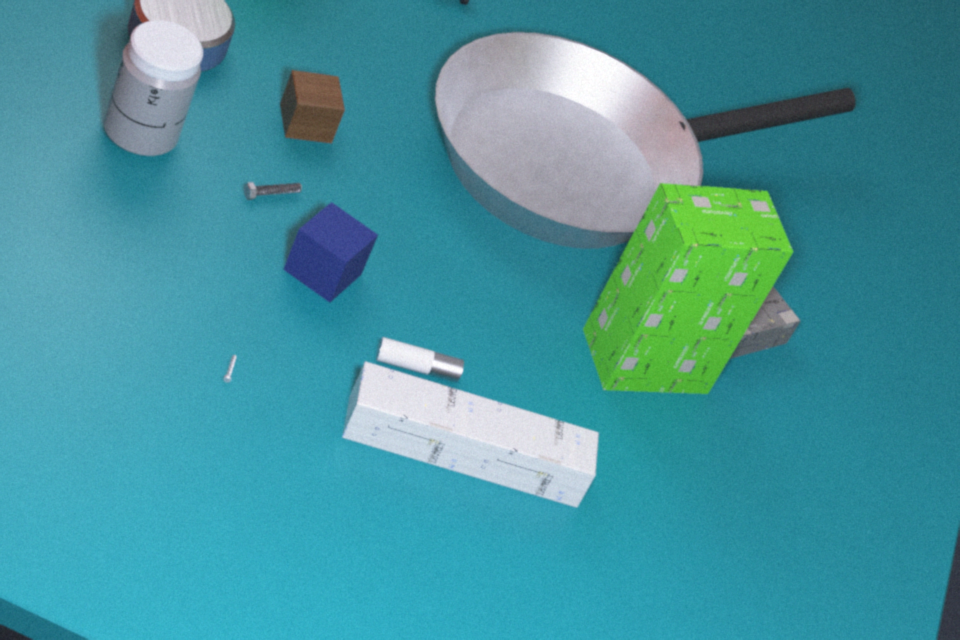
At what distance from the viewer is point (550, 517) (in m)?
1.75

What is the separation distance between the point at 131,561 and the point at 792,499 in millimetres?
540

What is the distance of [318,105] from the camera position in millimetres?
1917

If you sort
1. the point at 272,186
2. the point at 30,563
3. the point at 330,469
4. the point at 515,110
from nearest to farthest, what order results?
the point at 30,563, the point at 330,469, the point at 272,186, the point at 515,110

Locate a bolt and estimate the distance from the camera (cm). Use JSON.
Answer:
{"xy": [270, 189], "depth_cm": 187.7}

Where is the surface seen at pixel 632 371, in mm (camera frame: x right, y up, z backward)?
(119, -40, -1849)

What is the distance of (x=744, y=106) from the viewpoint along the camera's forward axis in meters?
2.17

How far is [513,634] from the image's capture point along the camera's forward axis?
65.48 inches

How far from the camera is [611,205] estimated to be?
79.11 inches

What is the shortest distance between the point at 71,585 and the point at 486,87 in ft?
2.22

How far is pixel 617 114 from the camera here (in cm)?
208.5

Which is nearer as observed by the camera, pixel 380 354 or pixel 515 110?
pixel 380 354

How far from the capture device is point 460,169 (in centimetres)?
194.8

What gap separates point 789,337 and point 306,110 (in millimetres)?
440

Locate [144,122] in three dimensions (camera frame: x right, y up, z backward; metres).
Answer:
(-0.260, 0.153, -1.837)

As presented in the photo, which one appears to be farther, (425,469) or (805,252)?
(805,252)

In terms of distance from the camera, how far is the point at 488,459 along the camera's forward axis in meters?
1.74

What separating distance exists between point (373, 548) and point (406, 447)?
0.09 meters

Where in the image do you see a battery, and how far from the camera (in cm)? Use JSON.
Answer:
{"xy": [419, 359], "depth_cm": 179.4}
